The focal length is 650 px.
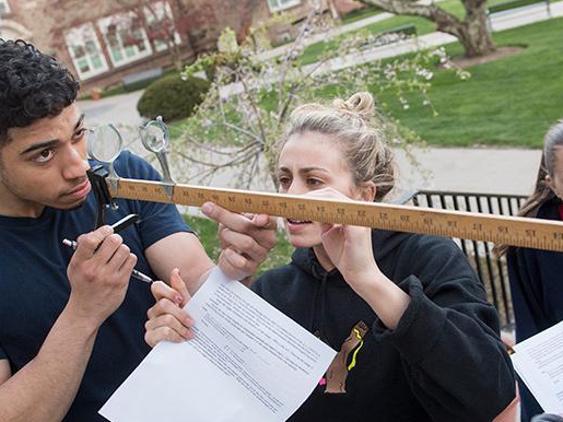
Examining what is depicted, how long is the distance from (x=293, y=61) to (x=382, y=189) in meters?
4.40

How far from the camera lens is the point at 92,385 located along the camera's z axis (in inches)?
79.2

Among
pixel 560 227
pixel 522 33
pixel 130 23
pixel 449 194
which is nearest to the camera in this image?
pixel 560 227

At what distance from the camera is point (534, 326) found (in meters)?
2.53

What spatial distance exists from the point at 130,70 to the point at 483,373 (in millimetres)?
32376

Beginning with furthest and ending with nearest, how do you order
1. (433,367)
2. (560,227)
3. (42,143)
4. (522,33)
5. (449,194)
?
(522,33)
(449,194)
(42,143)
(433,367)
(560,227)

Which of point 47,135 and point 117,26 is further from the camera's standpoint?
point 117,26

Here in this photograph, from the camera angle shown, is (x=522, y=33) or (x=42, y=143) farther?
(x=522, y=33)

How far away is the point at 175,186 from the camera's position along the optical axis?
1.86m

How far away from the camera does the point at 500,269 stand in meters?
5.17

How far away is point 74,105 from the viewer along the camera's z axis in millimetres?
2020

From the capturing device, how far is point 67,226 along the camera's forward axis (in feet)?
6.83

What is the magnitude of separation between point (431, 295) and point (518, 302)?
2.94 feet

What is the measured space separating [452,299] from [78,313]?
1014 millimetres

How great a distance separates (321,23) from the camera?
678cm

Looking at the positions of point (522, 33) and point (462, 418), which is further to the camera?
point (522, 33)

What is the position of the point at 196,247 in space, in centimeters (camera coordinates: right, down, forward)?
(-28, 12, 220)

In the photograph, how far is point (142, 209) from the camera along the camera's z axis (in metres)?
2.18

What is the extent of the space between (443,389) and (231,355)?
0.58 metres

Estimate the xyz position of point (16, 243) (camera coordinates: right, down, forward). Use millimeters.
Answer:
(-773, 95, 1971)

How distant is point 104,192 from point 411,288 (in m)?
0.96

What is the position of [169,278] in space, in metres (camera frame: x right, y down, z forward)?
(-0.35, 0.21, 2.10)

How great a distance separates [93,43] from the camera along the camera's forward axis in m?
31.4
